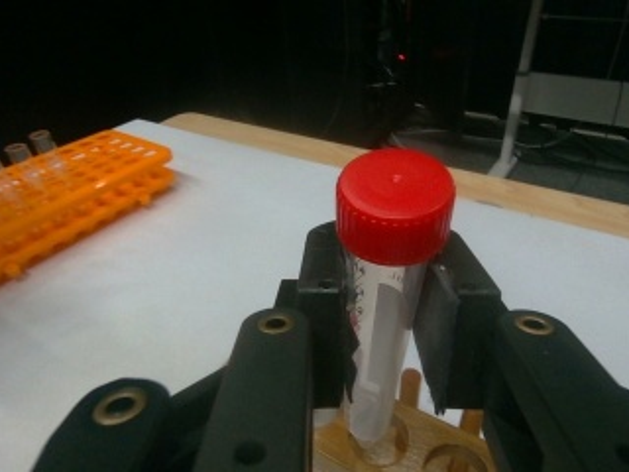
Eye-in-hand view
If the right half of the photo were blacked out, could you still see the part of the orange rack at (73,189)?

yes

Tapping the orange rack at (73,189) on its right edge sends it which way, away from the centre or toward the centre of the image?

away from the centre

